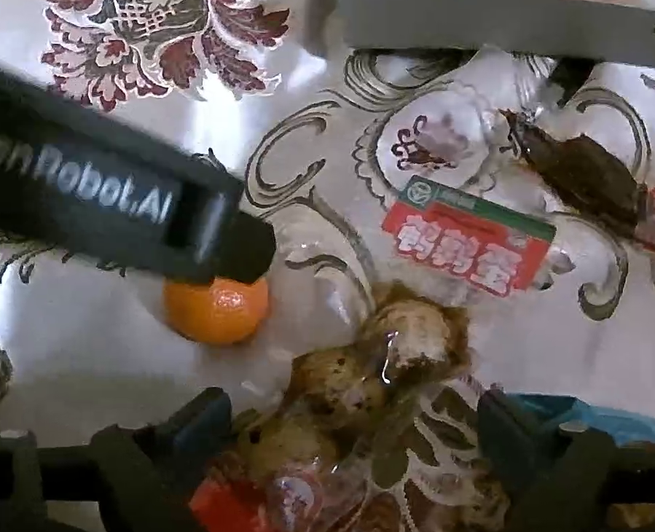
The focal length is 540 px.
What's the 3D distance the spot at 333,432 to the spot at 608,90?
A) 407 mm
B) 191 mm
B)
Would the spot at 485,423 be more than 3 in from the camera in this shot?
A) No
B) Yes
B)
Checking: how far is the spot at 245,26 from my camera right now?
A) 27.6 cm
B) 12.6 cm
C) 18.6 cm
A)
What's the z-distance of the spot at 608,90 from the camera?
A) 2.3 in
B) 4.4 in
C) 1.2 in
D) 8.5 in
D)
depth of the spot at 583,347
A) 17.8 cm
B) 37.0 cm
A)
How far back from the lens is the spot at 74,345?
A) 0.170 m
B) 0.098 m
A)
